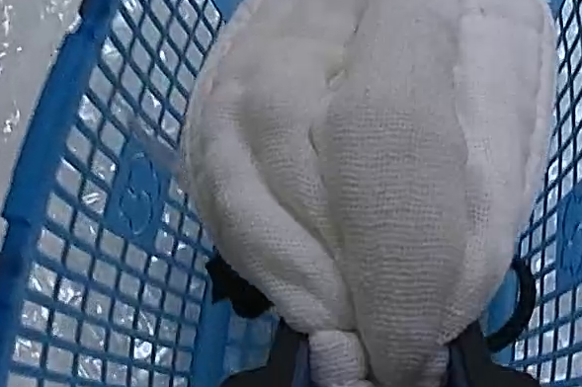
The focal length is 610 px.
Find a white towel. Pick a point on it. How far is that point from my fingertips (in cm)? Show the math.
Where the fingertips would meet: at (385, 333), depth ≈ 12.9 cm
White towel: at (365, 134), depth ≈ 10.0 cm
Forward = object depth - fingertip depth = 10.0 - 12.9 = -2.9 cm
Right of the fingertips ≈ -0.4 cm
Down from the fingertips ≈ -4.2 cm
Total distance = sqrt(forward^2 + right^2 + down^2) = sqrt((-2.9)^2 + (-0.4)^2 + (-4.2)^2) = 5.1 cm
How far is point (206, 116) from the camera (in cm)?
11.5
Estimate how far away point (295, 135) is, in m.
0.105
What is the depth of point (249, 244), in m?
0.105
